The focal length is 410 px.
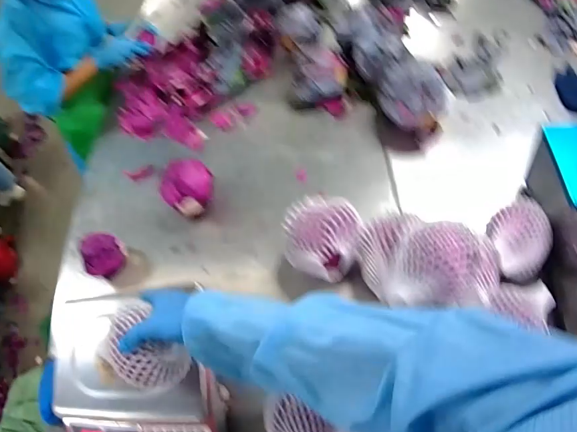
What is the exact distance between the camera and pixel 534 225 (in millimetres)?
568

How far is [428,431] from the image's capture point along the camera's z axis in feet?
1.010

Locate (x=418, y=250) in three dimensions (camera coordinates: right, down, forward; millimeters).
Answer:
(171, 46, 520)

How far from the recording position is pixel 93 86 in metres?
1.078

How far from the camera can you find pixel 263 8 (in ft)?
3.627

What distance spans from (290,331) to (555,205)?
48.5 centimetres

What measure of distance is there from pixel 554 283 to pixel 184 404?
2.086ft

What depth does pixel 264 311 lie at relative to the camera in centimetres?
41.2

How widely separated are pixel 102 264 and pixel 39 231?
4.754 feet

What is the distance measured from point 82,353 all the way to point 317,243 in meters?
0.444

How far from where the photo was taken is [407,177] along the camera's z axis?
838 millimetres

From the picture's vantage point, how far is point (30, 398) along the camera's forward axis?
2.566 feet

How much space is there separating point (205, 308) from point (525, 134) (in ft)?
2.495

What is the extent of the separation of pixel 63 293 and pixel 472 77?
104.0cm

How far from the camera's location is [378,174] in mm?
796

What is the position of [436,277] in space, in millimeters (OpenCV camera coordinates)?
(189, 80, 499)

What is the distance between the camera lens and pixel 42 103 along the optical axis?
929mm

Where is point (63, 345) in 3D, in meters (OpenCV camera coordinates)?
(-0.412, 0.240, 0.647)
